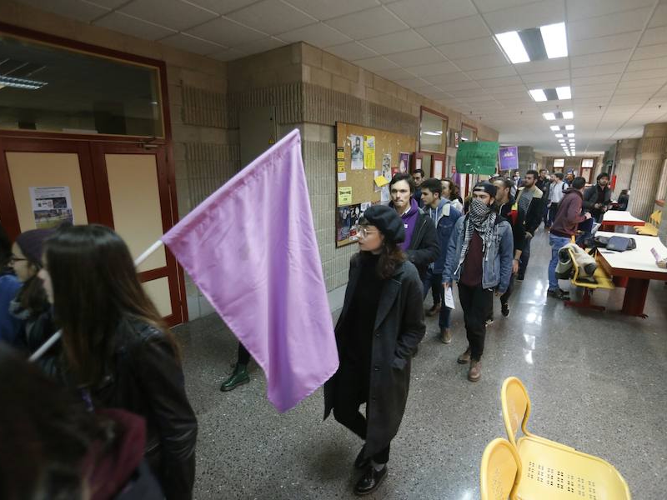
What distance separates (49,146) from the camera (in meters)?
2.82

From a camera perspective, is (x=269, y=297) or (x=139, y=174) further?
(x=139, y=174)

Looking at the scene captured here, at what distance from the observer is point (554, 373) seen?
315 cm

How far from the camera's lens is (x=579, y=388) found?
2.93 m

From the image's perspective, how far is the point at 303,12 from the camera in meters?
2.87

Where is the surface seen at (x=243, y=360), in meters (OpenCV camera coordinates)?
(-0.79, 0.97, 2.96)

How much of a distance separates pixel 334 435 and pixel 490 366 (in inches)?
67.3

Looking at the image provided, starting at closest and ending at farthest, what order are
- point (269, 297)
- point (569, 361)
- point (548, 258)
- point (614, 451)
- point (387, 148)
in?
point (269, 297) < point (614, 451) < point (569, 361) < point (387, 148) < point (548, 258)

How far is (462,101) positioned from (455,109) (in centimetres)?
101

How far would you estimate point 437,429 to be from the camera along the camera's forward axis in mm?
2469

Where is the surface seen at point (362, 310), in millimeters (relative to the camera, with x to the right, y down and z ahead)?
(154, 330, 1866)

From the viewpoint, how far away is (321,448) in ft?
7.50

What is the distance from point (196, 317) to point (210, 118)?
2.43 metres

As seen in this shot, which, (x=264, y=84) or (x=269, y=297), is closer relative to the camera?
(x=269, y=297)

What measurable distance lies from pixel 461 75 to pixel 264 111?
2.98 m

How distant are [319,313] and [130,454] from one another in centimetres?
86

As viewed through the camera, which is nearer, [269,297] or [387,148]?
[269,297]

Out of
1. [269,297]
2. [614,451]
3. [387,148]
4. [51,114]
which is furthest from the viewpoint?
[387,148]

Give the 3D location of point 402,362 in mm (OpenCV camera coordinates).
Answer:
(348, 572, 1750)

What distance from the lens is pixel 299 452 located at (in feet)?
7.41

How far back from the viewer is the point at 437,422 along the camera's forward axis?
255 cm

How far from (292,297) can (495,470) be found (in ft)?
3.12

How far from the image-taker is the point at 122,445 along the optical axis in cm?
65
